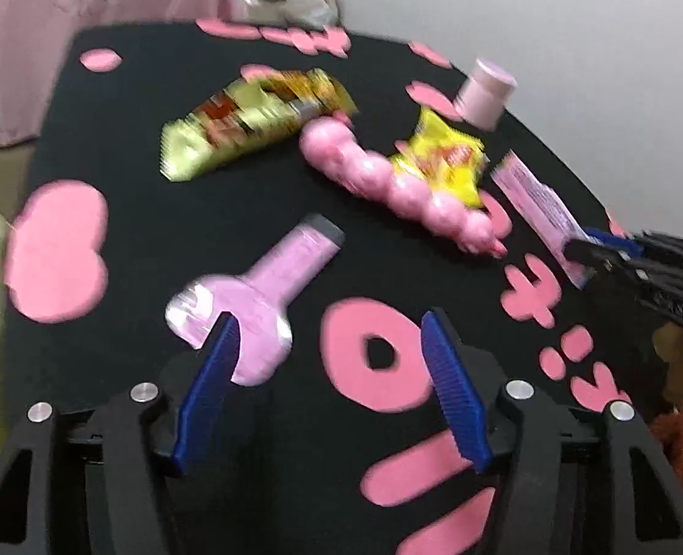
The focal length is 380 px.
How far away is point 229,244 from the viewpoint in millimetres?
188

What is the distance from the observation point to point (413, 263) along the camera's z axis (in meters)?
0.22

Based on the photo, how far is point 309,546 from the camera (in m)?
0.12

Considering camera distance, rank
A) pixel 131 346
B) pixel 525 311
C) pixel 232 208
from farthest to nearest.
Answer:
pixel 525 311
pixel 232 208
pixel 131 346

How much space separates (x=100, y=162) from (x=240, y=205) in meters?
0.10

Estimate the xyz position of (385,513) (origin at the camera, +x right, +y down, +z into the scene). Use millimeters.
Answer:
(19, 99, 132)

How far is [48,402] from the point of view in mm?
113

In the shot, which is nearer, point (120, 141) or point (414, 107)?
point (120, 141)

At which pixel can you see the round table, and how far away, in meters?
(180, 217), 0.188 meters

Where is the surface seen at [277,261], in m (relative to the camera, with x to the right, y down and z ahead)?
(-0.033, -0.008, 0.191)

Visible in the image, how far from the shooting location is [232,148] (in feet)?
0.70

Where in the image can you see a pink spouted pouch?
(265,278)

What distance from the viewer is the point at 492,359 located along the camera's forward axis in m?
0.09

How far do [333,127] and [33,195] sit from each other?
7.65 inches

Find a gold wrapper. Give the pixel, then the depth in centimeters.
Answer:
(247,123), 21.3 centimeters

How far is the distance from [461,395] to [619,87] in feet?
2.63

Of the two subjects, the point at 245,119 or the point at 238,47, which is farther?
the point at 238,47

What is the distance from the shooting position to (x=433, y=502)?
13.9 centimetres

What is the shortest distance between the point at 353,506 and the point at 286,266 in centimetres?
12.1

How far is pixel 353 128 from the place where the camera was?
292 millimetres
